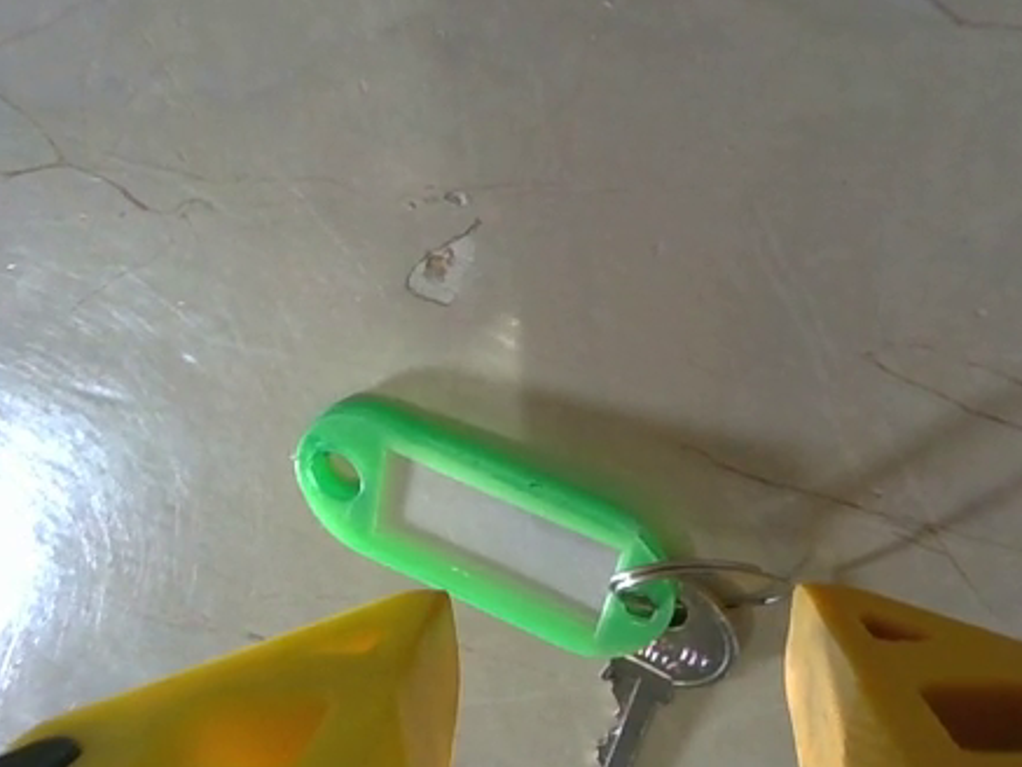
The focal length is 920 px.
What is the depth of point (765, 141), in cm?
8.2
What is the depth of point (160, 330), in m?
0.113
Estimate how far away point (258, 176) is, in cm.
9.9
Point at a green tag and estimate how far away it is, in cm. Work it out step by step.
Position in the image: (487, 531)
Edges: (305, 436), (671, 609)
Apparent size = sqrt((671 - 305)**2 + (609 - 436)**2) = 405 px
Physical size ~ 4.8 cm
Distance = focal length * physical size / apparent size = 920 * 4.8 / 405 = 10.9 cm
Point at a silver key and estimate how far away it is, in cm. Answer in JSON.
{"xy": [651, 688], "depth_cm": 11.4}
